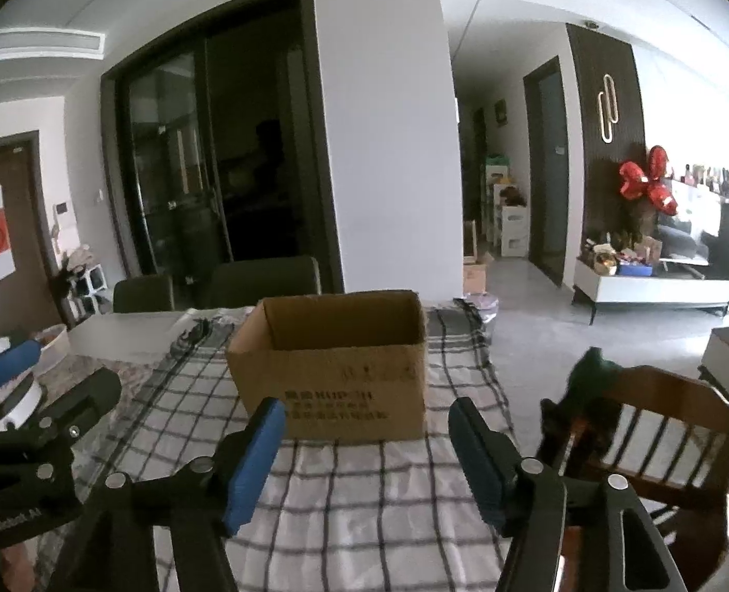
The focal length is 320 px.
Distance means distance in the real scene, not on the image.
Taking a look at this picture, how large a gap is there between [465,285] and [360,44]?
148.8cm

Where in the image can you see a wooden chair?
[657,436]

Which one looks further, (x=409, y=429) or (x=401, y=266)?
(x=401, y=266)

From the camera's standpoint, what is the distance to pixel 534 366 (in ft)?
5.14

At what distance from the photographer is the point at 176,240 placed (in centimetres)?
177.9

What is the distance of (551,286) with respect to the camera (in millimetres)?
2535

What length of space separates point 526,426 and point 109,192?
276.9cm

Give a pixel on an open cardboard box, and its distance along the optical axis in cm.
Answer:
(333, 368), 33.2 cm

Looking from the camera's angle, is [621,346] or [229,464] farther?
[621,346]

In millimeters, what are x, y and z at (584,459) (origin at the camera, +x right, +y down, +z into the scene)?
(361, 260, 377)

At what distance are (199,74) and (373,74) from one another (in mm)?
1039

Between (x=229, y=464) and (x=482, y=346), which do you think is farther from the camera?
(x=482, y=346)

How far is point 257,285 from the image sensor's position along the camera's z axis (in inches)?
34.96

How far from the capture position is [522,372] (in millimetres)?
1541

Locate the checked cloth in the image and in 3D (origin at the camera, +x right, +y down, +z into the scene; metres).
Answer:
[362,503], at (-0.003, 0.226, 0.296)

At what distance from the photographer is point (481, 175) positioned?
377.7cm

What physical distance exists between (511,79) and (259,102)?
307.0cm

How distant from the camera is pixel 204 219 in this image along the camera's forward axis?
1693 mm

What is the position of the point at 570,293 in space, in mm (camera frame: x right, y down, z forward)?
(1695, -42, 2235)

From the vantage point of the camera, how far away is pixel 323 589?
0.20 metres
